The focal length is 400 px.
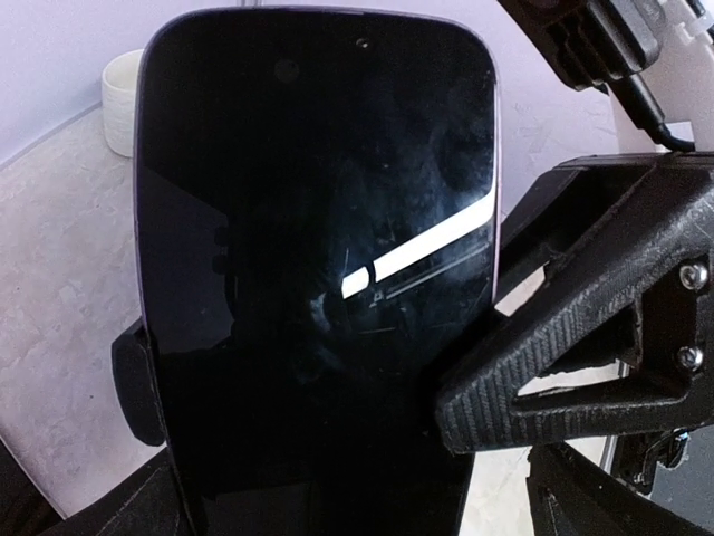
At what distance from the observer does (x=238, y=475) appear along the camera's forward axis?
0.072 m

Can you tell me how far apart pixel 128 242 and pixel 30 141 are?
0.238 meters

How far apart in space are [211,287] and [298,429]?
32mm

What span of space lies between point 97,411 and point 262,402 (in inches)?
9.82

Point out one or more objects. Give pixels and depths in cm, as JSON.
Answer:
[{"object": "stand clamp", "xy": [134, 384], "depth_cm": 6.6}, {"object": "white cup", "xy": [117, 101], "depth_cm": 30.4}]

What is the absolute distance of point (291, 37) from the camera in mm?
60

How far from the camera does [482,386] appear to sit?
67mm

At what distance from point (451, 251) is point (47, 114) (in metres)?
0.518

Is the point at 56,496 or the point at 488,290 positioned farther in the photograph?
the point at 56,496

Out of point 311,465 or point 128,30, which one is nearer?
point 311,465

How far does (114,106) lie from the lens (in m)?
0.310

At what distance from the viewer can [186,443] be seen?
6.8 centimetres

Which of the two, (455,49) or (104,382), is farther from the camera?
(104,382)

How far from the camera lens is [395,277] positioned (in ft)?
0.233

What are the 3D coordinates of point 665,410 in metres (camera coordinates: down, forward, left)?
(0.034, 0.070, -0.074)

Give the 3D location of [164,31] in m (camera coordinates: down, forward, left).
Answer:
(-0.043, 0.056, 0.035)

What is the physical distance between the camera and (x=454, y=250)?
0.073 meters

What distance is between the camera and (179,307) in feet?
0.213
